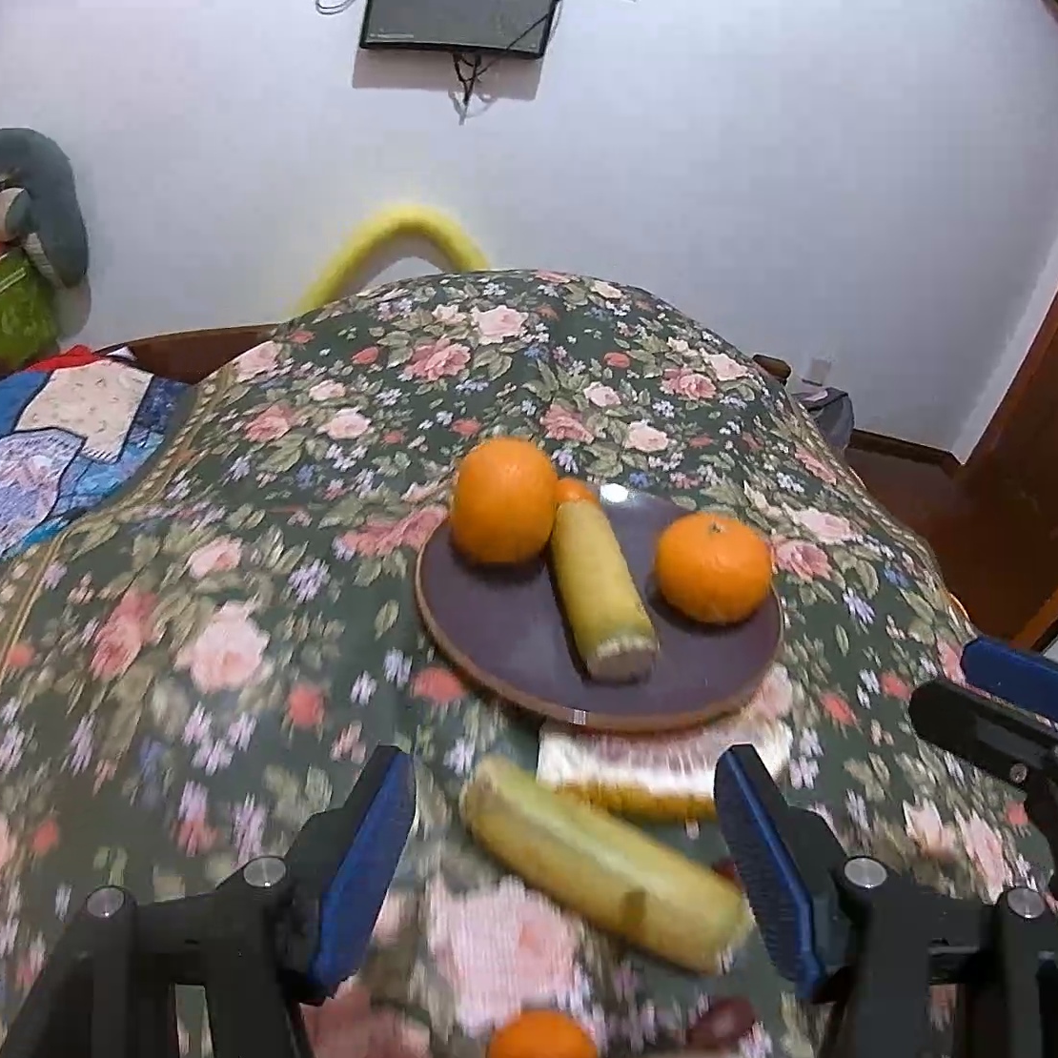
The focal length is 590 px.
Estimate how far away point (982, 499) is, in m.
1.818
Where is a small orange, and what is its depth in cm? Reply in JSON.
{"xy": [542, 1057], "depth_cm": 13.4}
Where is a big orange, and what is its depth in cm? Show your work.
Position in the image: (504, 499)
Endpoints: (497, 565), (517, 437)
Span in the image = √((517 − 497)² + (565 − 437)²) = 130 px
Real span ≈ 6.7 cm
Depth = focal length × real span / span in the image = 590 × 6.7 / 130 = 30.4 cm
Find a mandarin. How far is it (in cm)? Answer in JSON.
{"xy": [713, 566], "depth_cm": 28.2}
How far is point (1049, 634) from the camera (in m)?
1.055
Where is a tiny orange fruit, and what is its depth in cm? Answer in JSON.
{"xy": [574, 489], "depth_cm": 33.1}
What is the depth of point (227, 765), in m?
0.195
